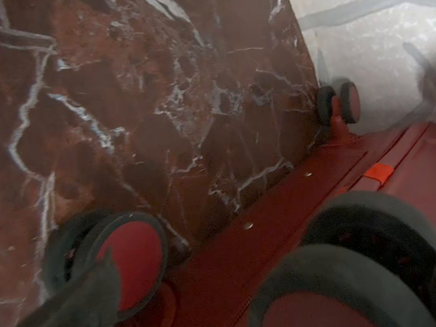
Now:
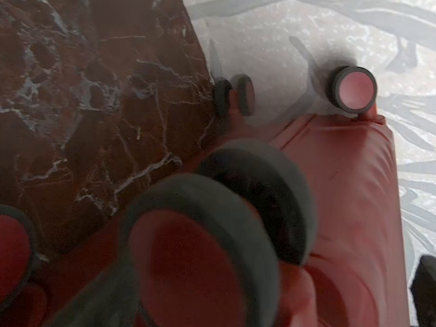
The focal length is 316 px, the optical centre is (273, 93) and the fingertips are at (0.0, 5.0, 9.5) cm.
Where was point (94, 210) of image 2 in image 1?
[222, 205]
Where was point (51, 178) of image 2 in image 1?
[191, 172]
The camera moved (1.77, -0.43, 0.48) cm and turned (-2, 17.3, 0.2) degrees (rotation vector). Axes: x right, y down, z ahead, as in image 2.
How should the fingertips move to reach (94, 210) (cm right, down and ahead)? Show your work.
Match in image 1: (222, 205)
Lens distortion: small
With the camera's turn undone = (222, 205) rotated by (2, -17.3, -0.2) degrees = (117, 204)
Disparity in x = 117 − 94 = 23 px
Pixels from centre = 117 − 273 = -156 px
Depth = (focal length × move right − pixels from centre × move ahead) / disparity = (316 × 1.77 − (-156) × 0.48) / 23 = (559.32 − (-74.88)) / 23 = 634.2 / 23 = 27.6 cm
Right of the camera ≈ -15.7 cm
Down from the camera ≈ 9.6 cm
Offset = (right, down, depth) − fingertips = (-15.7, 9.6, 27.6) − (0.0, 5.0, 9.5) = (-15.7, 4.6, 18.1) cm
Is that point where the fingertips would close? no
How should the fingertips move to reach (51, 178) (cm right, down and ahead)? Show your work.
Match in image 1: (191, 172)
Lens distortion: small
With the camera's turn undone = (191, 172) rotated by (2, -17.3, -0.2) degrees = (78, 171)
Disparity in x = 78 − 51 = 27 px
Pixels from centre = 78 − 273 = -195 px
Depth = (focal length × move right − pixels from centre × move ahead) / disparity = (316 × 1.77 − (-195) × 0.48) / 27 = (559.32 − (-93.6)) / 27 = 652.92 / 27 = 24.2 cm
Right of the camera ≈ -17.1 cm
Down from the camera ≈ 6.1 cm
Offset = (right, down, depth) − fingertips = (-17.1, 6.1, 24.2) − (0.0, 5.0, 9.5) = (-17.1, 1.1, 14.7) cm
Is that point where the fingertips would close? no
